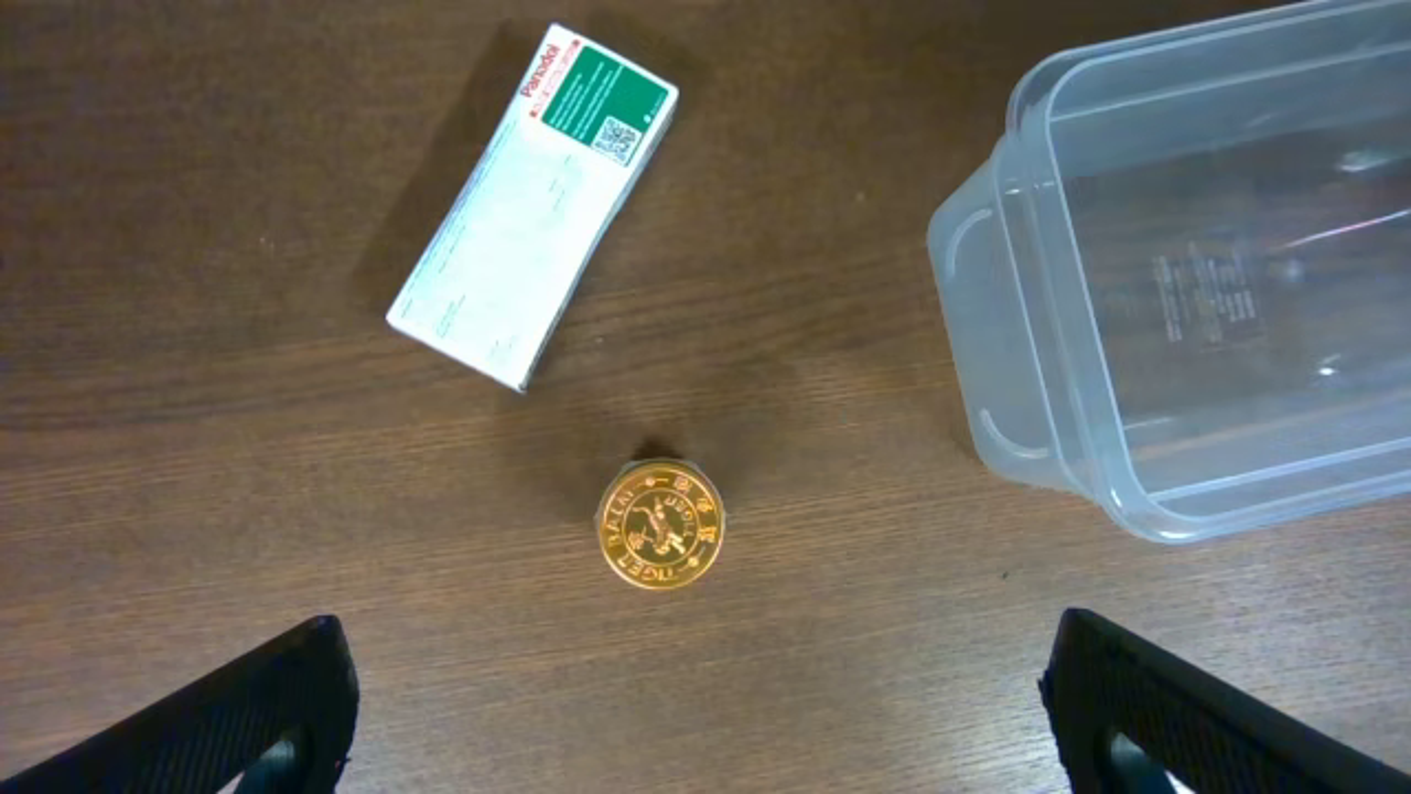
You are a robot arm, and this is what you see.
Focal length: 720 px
- Roughly how long would you say the white-and-green box located at x=534, y=204 is? Answer in mm. Answer in JSON.
- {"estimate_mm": 120}
- Grasp planning: width of the small gold round tin located at x=660, y=526? Answer in mm. Answer in JSON.
- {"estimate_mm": 38}
- What does the white-and-green box located at x=534, y=204 measure across? Answer in mm. Answer in JSON.
- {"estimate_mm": 49}
- Compute the norm of the vector from the white-and-green box located at x=534, y=204 to the small gold round tin located at x=660, y=526. Answer in mm. Answer in JSON.
- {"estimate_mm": 117}
